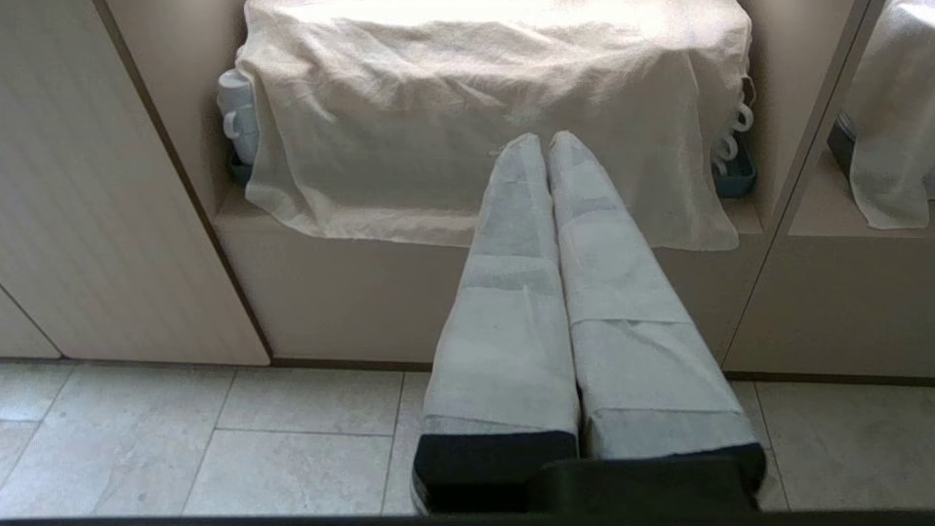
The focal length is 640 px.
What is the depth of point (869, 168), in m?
0.926
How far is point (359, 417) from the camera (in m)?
1.140
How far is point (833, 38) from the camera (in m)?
0.701
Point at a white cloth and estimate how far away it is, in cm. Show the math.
Position in the image: (405, 70)
Edge pixels: (258, 109), (735, 116)
Size in pixels = sqrt((735 - 258)^2 + (116 - 109)^2) = 477 px
Actual size ≈ 67.2 cm
Distance = focal length * actual size / size in pixels = 640 * 67.2 / 477 = 90.2 cm
